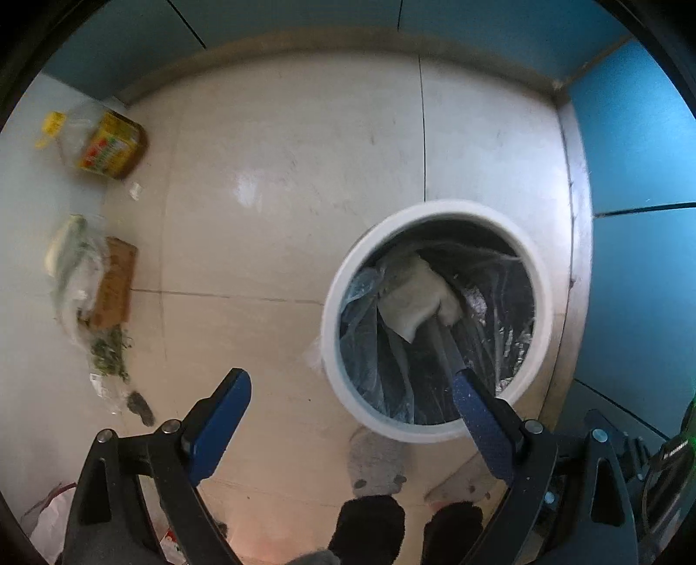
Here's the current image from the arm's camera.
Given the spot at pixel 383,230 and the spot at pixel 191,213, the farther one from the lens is the spot at pixel 191,213.
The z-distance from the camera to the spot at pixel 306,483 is 564 mm.
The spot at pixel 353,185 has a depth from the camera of 468 mm.
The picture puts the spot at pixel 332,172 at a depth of 467 mm.
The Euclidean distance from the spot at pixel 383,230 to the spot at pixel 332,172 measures 315 mm.
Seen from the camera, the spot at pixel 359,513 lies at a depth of 387 mm.
